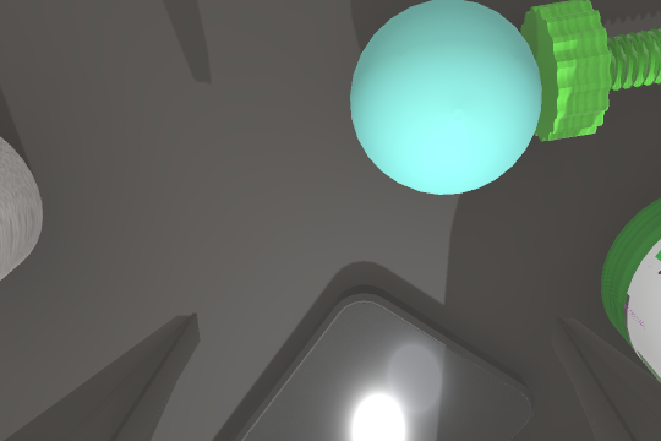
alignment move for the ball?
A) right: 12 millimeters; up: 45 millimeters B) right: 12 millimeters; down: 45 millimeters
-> A
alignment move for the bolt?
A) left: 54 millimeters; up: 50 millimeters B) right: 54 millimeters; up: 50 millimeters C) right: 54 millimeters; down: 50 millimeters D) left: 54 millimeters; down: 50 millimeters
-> B
